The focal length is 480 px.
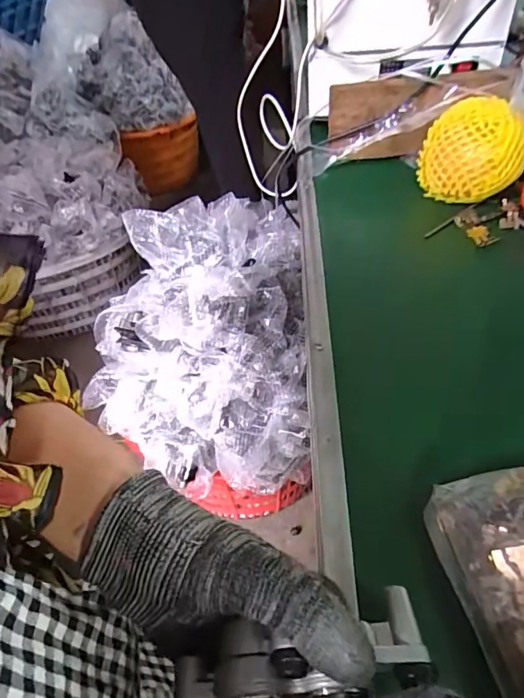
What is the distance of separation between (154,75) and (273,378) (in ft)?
5.539

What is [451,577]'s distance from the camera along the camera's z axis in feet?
0.835

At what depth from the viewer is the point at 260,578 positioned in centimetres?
17.6

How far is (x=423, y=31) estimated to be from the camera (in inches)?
22.38

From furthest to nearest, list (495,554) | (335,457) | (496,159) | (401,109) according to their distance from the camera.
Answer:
1. (401,109)
2. (496,159)
3. (335,457)
4. (495,554)

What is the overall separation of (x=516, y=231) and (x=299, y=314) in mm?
375

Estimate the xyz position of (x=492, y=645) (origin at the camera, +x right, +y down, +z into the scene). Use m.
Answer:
(0.113, 0.147, 0.229)

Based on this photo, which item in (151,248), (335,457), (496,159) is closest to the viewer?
(335,457)

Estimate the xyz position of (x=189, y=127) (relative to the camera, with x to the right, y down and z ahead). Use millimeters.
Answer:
(-274, -819, 1827)

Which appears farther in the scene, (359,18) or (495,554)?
(359,18)

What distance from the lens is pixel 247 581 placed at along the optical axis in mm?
176

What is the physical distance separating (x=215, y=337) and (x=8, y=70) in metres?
1.526

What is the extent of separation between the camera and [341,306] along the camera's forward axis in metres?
0.457

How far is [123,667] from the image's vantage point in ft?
0.667

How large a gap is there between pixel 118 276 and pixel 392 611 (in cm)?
135.5

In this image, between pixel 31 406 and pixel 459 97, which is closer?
pixel 31 406

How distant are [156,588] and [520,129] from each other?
19.79 inches

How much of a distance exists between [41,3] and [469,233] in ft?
8.197

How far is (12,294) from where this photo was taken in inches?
7.22

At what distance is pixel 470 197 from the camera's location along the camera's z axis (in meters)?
0.514

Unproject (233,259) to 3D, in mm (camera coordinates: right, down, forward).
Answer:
(-49, -147, 809)

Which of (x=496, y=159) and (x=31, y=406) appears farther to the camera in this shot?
(x=496, y=159)

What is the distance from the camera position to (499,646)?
0.225 metres
